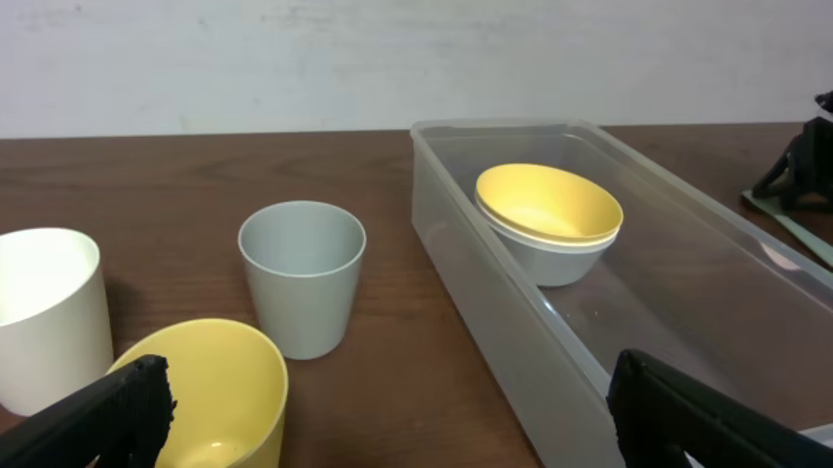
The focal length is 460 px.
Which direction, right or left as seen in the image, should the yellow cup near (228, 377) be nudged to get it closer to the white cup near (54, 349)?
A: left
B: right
A: left
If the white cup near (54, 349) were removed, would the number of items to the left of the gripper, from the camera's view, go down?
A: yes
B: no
A: yes
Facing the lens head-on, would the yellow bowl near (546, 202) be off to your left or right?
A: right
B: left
B: left
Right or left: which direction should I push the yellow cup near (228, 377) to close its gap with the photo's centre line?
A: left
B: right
B: right
